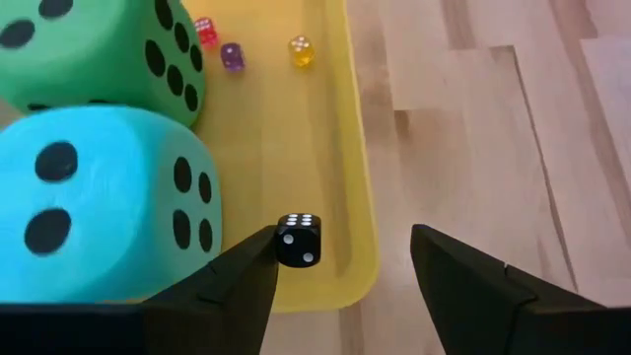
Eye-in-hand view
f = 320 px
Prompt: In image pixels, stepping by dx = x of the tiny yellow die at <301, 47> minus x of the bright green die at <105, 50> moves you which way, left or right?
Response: Right.

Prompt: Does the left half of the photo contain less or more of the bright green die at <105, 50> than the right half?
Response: More.

